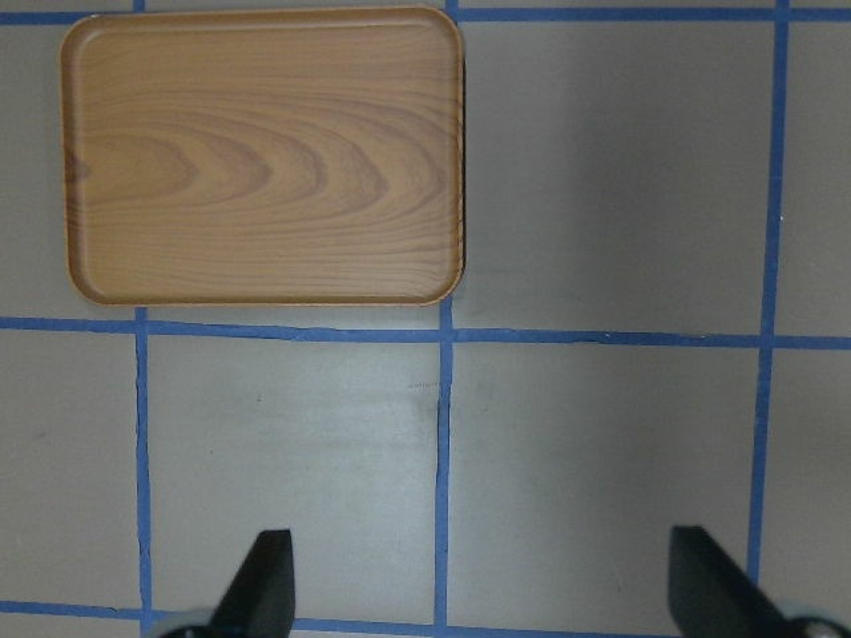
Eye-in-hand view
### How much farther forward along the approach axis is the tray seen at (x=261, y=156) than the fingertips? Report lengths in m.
0.330 metres

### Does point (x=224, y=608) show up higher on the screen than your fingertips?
no

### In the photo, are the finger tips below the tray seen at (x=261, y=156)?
yes

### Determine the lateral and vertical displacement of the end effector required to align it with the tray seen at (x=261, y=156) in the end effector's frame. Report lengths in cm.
14.2 centimetres to the left and 15.1 centimetres up

